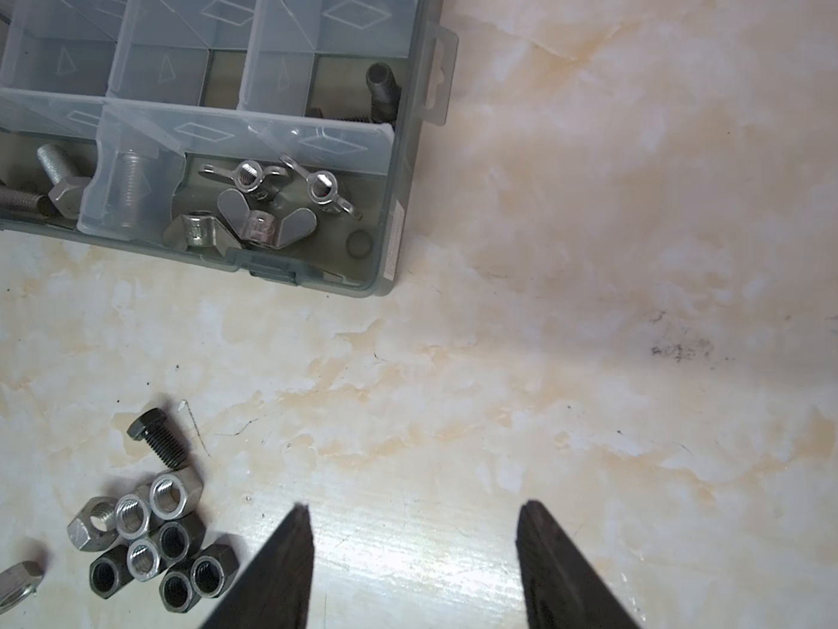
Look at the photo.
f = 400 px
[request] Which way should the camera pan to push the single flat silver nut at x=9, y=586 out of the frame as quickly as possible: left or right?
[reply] Right
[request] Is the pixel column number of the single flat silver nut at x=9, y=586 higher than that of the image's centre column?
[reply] No
